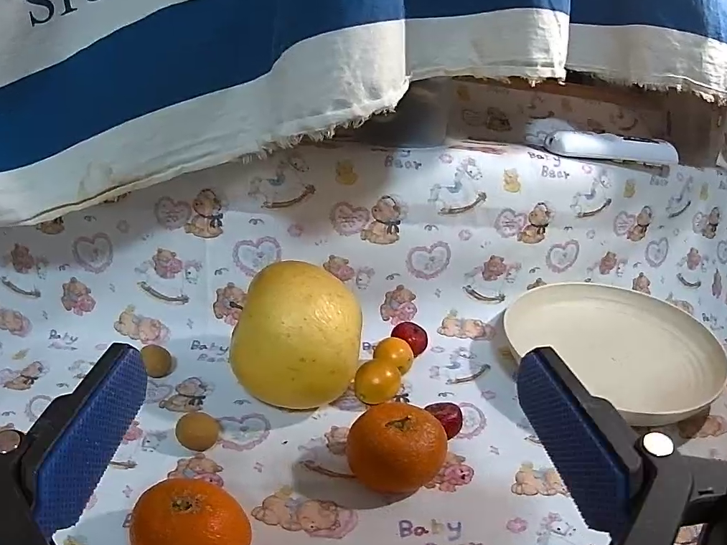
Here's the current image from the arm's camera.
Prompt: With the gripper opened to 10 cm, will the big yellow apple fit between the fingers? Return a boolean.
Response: True

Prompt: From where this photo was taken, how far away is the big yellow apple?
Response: 22.4 cm.

